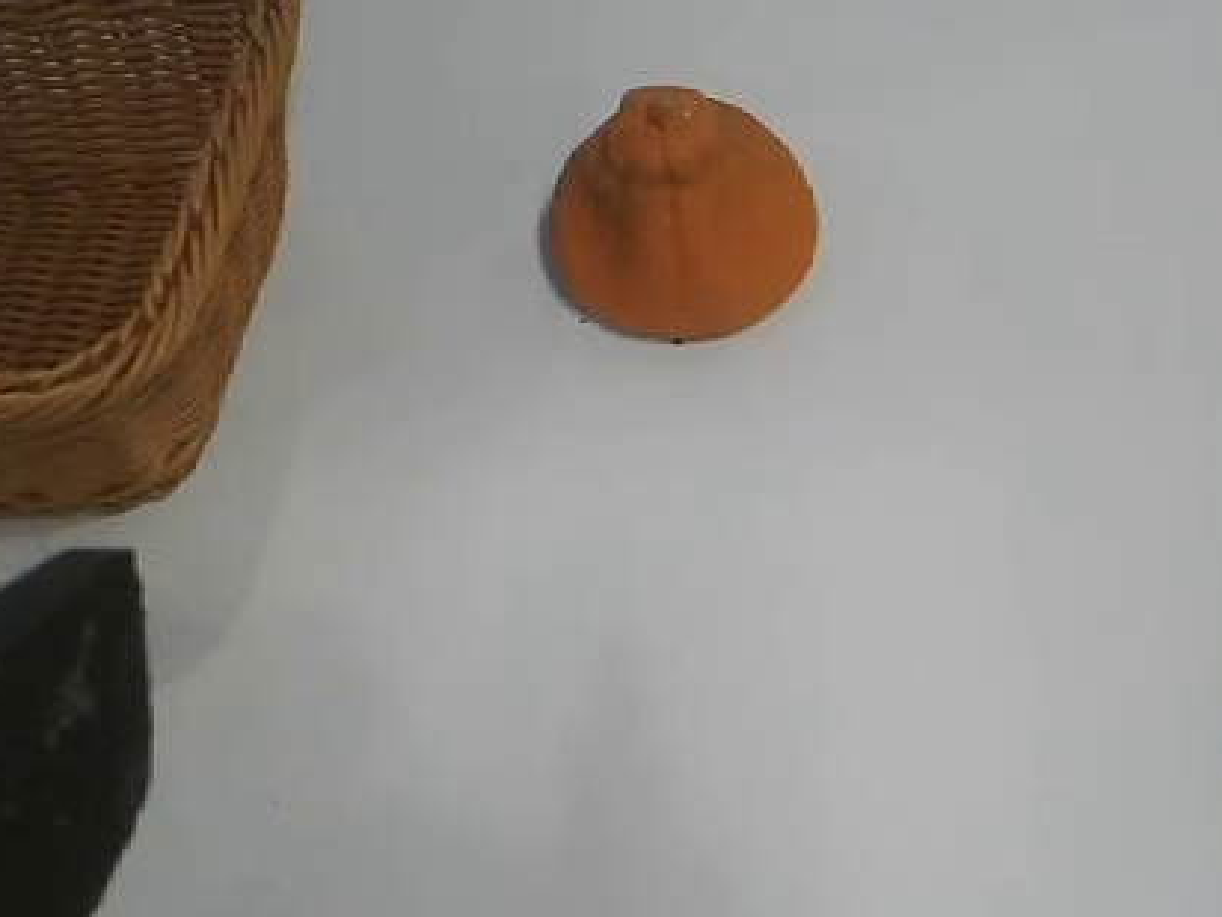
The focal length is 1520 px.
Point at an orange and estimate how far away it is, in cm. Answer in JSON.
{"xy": [686, 215], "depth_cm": 49.8}
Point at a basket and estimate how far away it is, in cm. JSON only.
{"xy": [16, 227], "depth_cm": 57.3}
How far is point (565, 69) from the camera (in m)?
0.627
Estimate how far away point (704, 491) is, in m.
0.476
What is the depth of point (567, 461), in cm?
48.8
